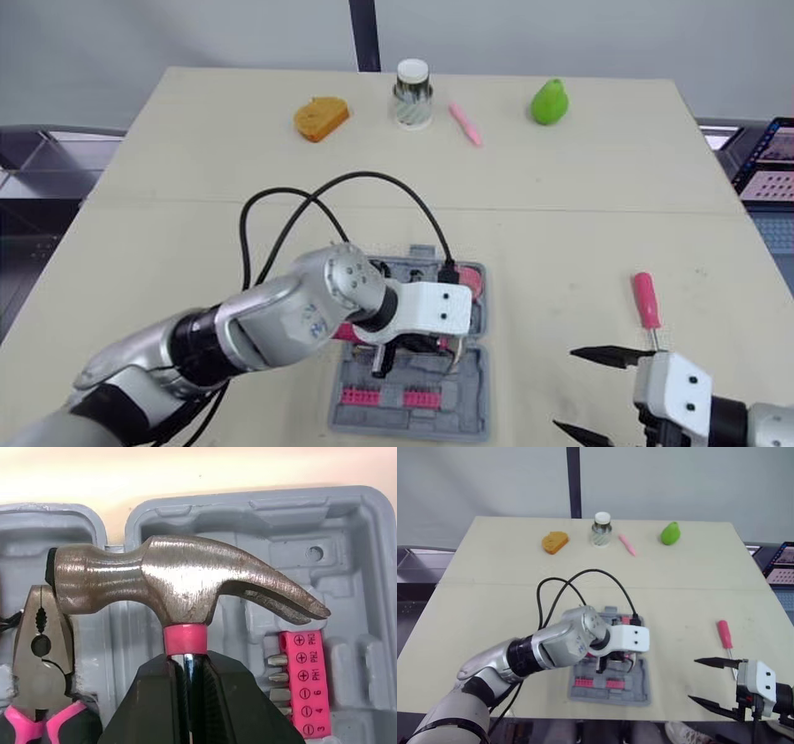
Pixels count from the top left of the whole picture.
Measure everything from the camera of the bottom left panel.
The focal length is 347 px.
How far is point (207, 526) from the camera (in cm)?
16.0
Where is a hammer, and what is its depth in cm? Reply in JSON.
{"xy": [179, 581], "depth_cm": 9.2}
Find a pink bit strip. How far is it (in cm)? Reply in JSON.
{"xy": [302, 683], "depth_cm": 14.9}
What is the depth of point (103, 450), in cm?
18.1
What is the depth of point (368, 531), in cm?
15.5
